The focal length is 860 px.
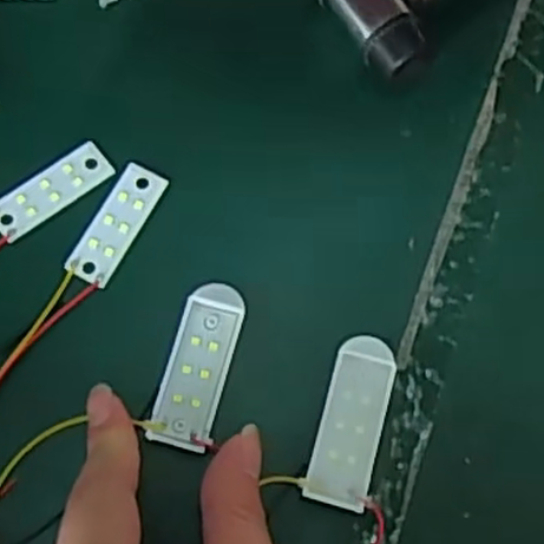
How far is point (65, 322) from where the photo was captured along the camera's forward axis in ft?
0.957

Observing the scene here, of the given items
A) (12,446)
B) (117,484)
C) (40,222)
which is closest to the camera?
(117,484)

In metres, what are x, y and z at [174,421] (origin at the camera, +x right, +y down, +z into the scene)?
(-0.032, 0.049, 0.279)

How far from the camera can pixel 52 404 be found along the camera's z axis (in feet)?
0.922

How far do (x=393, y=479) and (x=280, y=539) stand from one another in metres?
0.042

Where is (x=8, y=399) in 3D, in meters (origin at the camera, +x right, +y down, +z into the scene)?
(-0.088, 0.042, 0.280)

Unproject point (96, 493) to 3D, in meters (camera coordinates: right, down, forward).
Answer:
(-0.050, 0.064, 0.241)

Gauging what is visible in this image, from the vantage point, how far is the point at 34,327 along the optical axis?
28.9cm

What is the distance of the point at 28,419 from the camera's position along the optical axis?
27.8 centimetres

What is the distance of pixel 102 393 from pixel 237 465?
5.1 cm

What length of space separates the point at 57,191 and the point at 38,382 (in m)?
0.071

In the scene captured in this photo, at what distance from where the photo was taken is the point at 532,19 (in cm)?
35.0

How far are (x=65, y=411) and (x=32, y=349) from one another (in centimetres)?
2.4

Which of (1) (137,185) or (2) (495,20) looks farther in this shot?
(2) (495,20)

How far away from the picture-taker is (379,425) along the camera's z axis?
0.284 meters

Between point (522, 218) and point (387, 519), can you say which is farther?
point (522, 218)

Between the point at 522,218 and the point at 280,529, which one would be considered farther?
the point at 522,218

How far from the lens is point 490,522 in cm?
27.6

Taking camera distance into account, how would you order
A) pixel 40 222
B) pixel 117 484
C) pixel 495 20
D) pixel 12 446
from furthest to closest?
pixel 495 20
pixel 40 222
pixel 12 446
pixel 117 484

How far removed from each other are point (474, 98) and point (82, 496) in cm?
20.5

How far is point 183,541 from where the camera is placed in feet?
0.860

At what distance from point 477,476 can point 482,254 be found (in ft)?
0.260

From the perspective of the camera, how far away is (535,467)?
0.282 metres
